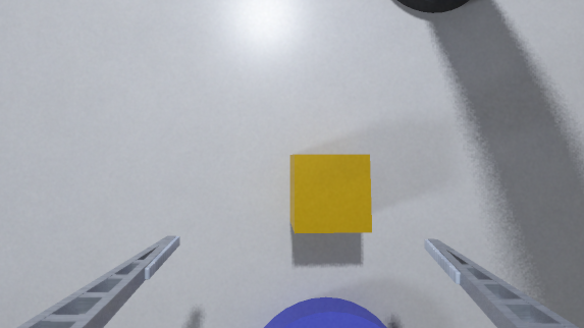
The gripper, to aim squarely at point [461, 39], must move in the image up.
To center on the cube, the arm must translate right.
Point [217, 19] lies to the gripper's left.
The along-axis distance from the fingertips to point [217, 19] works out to 107 mm.
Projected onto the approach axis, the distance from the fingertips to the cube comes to 53 mm.
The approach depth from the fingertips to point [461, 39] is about 122 mm.
